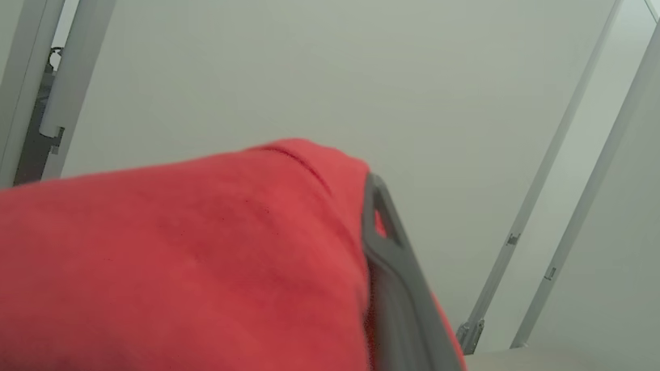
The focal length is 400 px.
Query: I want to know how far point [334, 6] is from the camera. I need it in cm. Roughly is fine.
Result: 59
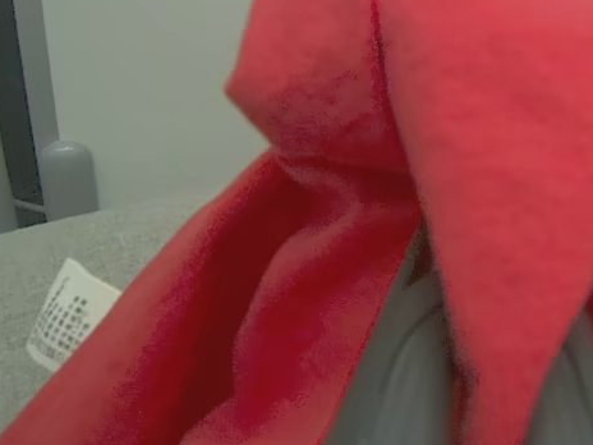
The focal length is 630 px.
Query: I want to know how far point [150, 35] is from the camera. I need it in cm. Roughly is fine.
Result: 55
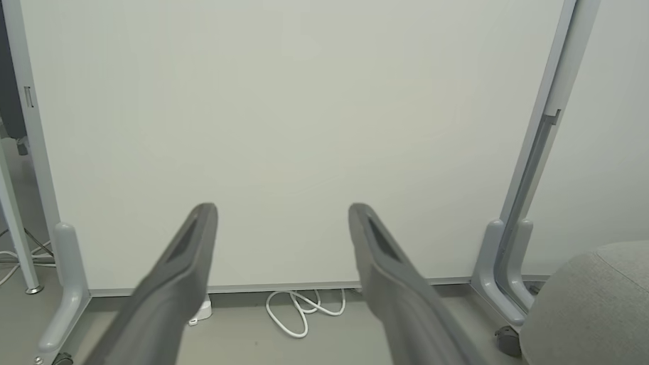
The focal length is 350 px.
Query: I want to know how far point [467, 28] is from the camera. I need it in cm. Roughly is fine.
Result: 67
